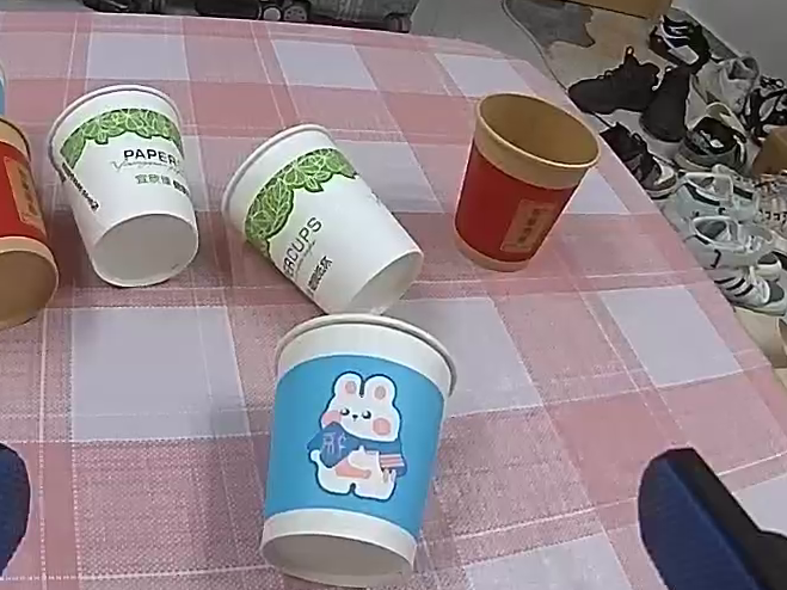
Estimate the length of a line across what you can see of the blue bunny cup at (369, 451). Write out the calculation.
Actual span ≈ 5.8 cm
Opposite edges: (272, 442), (434, 458)
Apparent span = √((434 − 272)² + (458 − 442)²) = 163 px
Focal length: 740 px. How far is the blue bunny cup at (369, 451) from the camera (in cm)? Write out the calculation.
Distance from the camera = focal length × actual span / apparent span = 740 × 5.8 / 163 = 26.3 cm
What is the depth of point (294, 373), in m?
0.268
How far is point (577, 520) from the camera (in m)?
0.299
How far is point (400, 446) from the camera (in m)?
0.245
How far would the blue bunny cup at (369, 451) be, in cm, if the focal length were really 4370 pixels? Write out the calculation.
Distance from the camera = focal length × actual span / apparent span = 4370 × 5.8 / 163 = 155.5 cm
